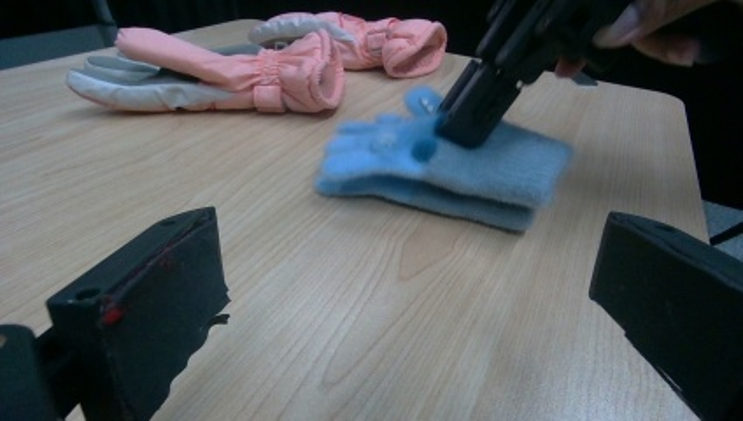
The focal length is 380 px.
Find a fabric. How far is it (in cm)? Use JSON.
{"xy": [486, 185], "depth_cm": 19.1}
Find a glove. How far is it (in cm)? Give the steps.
Pixel: (170, 76)
Opposite edges: (83, 69), (342, 72)
Span in the image = √((342 - 83)² + (72 - 69)²) = 259 px
Actual span ≈ 21.0 cm
Depth = focal length · actual span / span in the image = 380 · 21.0 / 259 = 30.8 cm
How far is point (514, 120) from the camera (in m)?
0.33
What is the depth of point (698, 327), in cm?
6.7
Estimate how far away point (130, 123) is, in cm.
29.4
